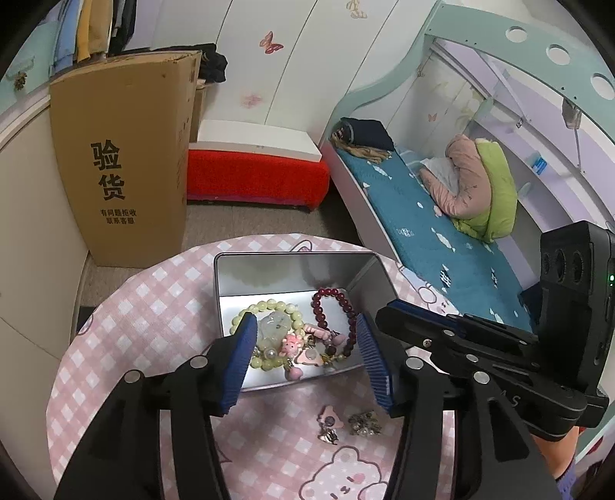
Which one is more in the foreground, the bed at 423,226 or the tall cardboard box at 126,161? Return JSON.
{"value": "tall cardboard box"}
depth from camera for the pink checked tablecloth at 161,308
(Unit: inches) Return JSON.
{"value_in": 7.1}
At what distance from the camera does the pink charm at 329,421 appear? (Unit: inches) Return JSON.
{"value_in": 6.7}
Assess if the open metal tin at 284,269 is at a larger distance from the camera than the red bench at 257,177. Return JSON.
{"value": false}
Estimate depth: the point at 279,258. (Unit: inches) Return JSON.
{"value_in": 7.2}
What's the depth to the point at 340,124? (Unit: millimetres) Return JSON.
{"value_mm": 1239}
